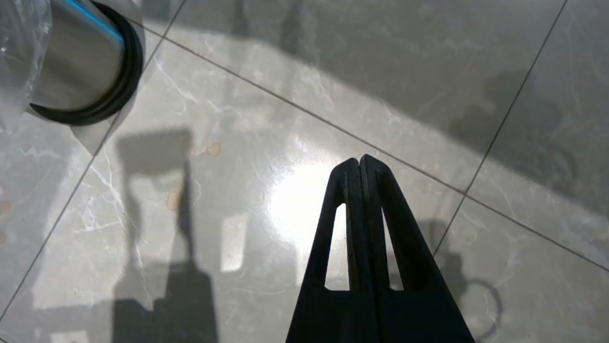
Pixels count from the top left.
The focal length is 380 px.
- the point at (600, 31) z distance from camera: 600 millimetres
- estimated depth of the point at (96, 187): 688 millimetres
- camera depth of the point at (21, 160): 713 millimetres
